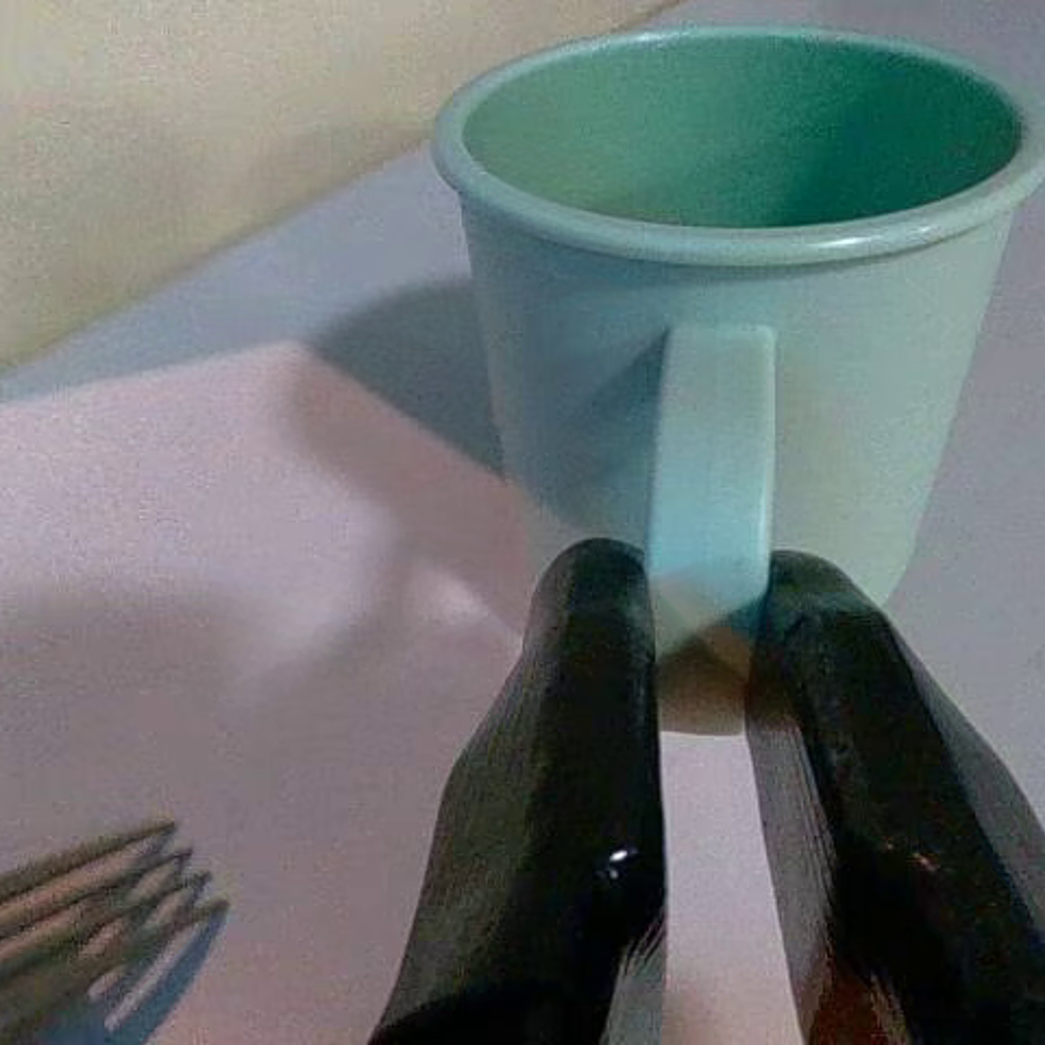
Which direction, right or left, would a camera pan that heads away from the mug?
left
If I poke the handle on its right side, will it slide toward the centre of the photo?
yes
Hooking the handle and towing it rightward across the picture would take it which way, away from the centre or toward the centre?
away from the centre
